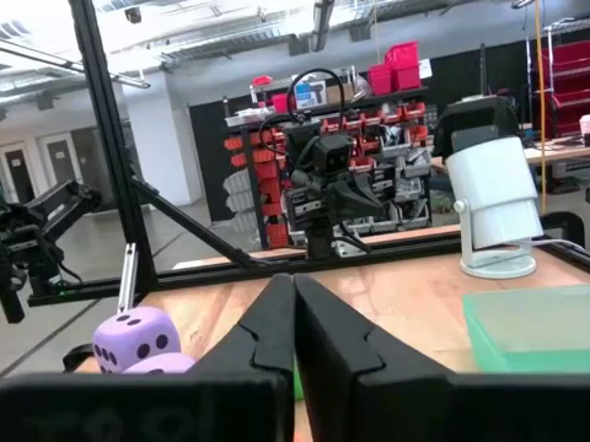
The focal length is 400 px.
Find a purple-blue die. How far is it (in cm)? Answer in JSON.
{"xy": [135, 335], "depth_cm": 45.3}
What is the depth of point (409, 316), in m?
0.533
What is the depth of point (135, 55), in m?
4.919
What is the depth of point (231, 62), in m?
4.976
